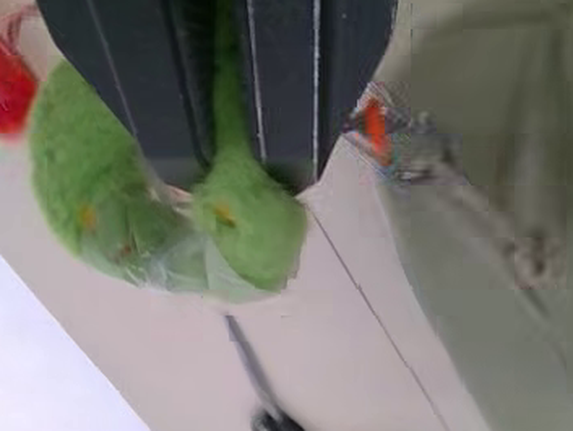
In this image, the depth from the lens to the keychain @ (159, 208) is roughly 11.0 cm.
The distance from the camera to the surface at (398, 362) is 40.5 cm.
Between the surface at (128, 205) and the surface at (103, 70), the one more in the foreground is the surface at (103, 70).
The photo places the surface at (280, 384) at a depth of 49.0 cm.
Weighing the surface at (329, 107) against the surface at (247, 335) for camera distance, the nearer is the surface at (329, 107).
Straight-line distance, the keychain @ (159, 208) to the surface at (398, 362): 32.4 cm.
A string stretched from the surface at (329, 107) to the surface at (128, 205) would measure 5.2 cm.
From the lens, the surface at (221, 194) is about 8.4 cm away.
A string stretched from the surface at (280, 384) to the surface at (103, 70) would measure 44.6 cm.
